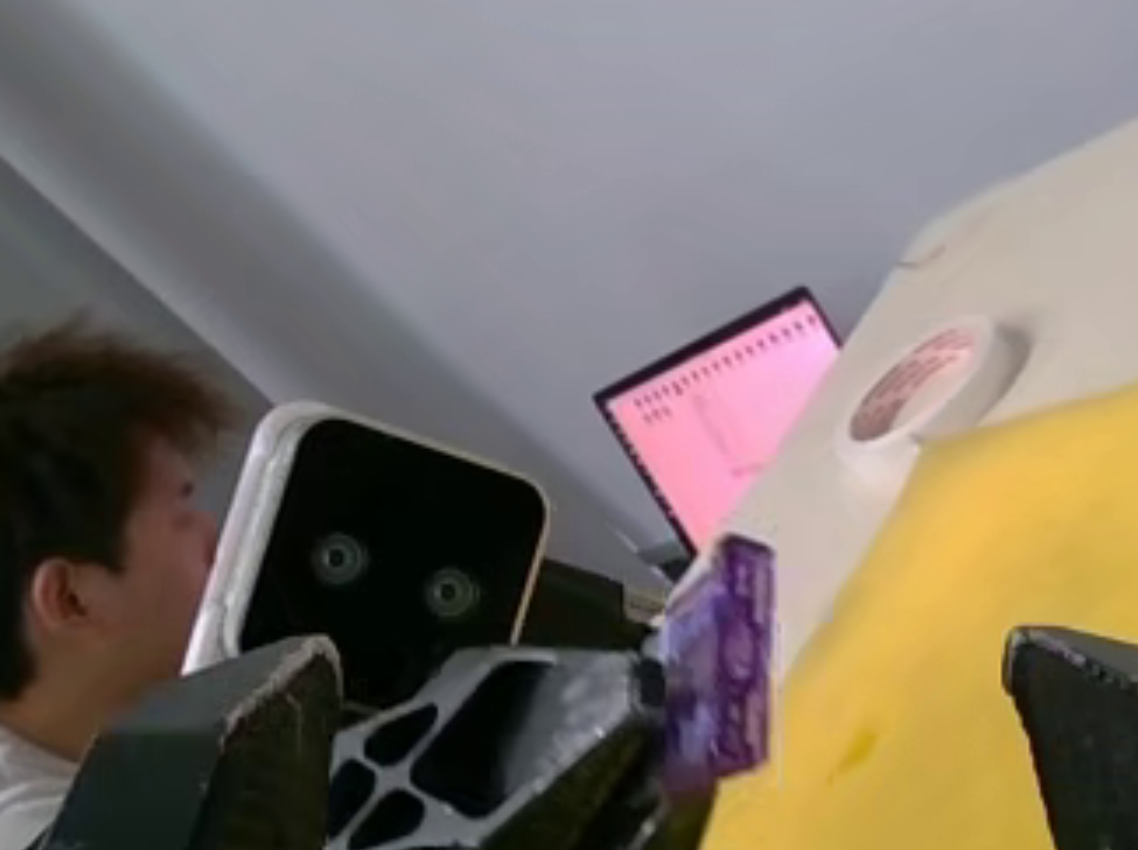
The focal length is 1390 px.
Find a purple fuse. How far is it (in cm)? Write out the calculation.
Pixel: (716, 662)
Edges: (714, 540), (714, 781)
Span in the image = 781 − 540 = 241 px
Physical span ≈ 1.8 cm
Depth = focal length × physical span / span in the image = 1390 × 1.8 / 241 = 10.4 cm
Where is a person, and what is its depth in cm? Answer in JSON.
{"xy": [47, 603], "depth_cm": 90.1}
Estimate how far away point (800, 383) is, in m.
1.157
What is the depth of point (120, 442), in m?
0.920
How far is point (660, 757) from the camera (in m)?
0.105
